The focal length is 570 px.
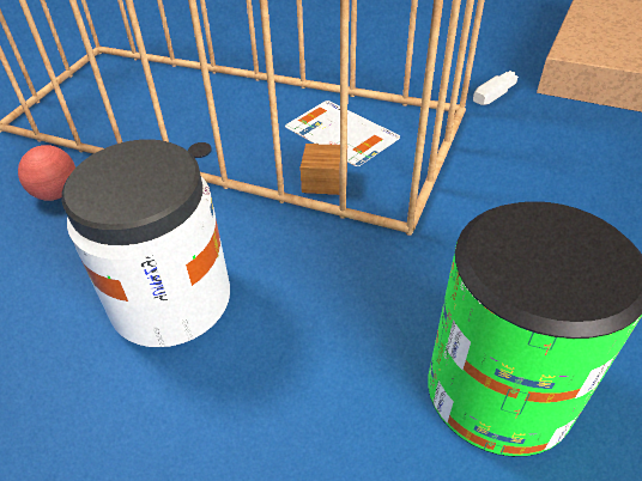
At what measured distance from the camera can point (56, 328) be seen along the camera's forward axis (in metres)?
0.354

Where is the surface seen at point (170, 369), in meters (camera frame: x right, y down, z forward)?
(-0.090, 0.077, 0.333)

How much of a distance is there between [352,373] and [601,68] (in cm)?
33.8

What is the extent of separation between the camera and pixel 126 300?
0.306m

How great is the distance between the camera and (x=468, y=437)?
293mm

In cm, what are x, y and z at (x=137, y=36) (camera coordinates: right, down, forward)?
(-12.3, -13.7, 37.5)

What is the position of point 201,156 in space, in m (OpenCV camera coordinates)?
(-0.101, -0.071, 0.475)

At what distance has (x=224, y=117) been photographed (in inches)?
20.37

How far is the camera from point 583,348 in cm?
22.5

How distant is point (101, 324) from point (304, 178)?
180 millimetres

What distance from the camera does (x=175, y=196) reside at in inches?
11.14

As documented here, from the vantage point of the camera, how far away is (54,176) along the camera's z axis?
16.41 inches

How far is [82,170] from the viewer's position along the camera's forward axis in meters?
0.300

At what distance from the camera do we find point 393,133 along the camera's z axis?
1.609 feet
